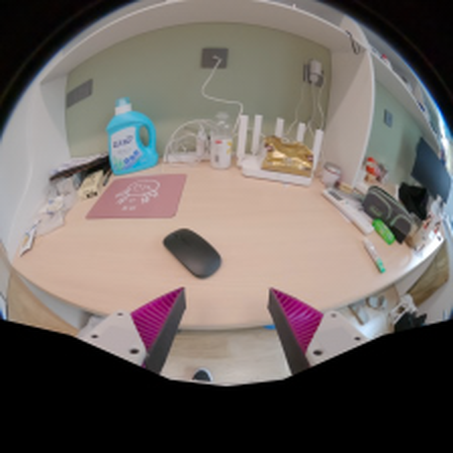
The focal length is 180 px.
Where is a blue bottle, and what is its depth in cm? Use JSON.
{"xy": [128, 152], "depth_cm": 48.5}
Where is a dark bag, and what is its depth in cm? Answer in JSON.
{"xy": [373, 199], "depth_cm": 38.2}
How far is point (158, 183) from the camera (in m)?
0.480
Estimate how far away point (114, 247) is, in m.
0.292
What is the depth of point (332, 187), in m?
0.507
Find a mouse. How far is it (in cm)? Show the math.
Location: (195, 251)
Edges: (182, 263), (203, 241)
Size in the image = sqrt((203 - 182)^2 + (263 - 241)^2) = 30 px
Real size: about 5.0 cm
Distance from the camera = focal length * real size / size in the image = 180 * 5.0 / 30 = 30.0 cm
